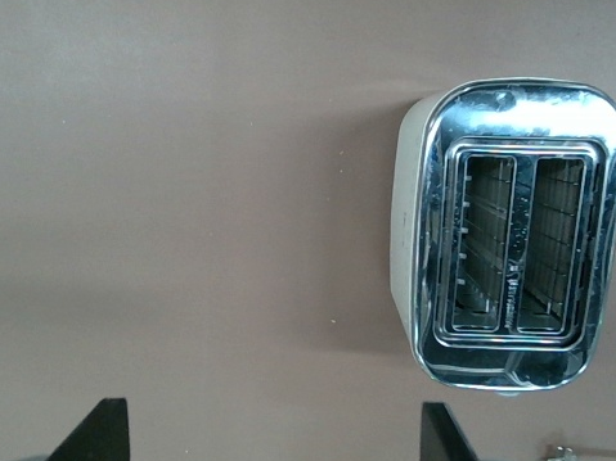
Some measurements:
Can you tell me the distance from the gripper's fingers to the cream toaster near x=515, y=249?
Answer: 27.7 centimeters
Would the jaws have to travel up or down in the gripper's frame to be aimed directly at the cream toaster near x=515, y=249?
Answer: up
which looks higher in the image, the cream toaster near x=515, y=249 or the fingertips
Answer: the cream toaster near x=515, y=249
